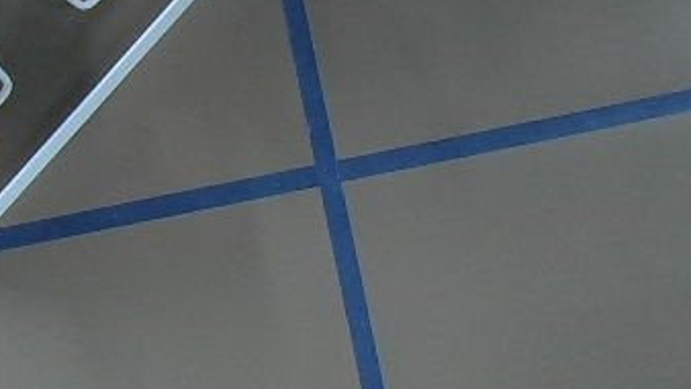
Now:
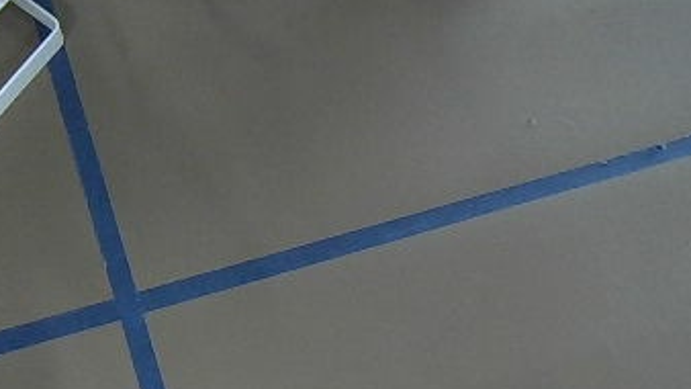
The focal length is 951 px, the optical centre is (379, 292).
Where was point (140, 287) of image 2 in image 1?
[339, 155]
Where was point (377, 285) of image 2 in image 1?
[573, 174]
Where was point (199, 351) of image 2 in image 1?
[392, 223]
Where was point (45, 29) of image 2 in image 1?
out of view
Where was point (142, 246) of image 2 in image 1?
[345, 115]
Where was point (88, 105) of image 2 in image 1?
out of view
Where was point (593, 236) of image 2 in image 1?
out of view
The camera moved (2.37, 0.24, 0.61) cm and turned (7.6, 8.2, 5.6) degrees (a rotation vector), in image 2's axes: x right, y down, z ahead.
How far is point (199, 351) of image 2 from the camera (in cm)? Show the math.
Match in image 1: (392, 223)
Lens distortion: small
Without the rotation = (392, 223) rotated by (-7.6, -8.2, -5.6) degrees = (255, 355)
Parallax in x = 255 − 199 = 56 px
Pixels from centre = 255 − 379 = -124 px
Depth = (focal length × move right − pixels from centre × move ahead) ÷ parallax = (951 × 2.37 − (-124) × 0.61) ÷ 56 = (2253.87 − (-75.64)) ÷ 56 = 2329.51 ÷ 56 = 41.6 cm
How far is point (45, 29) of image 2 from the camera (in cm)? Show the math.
Match in image 1: out of view, so can't triangulate
Estimated depth ≈ 43.4 cm
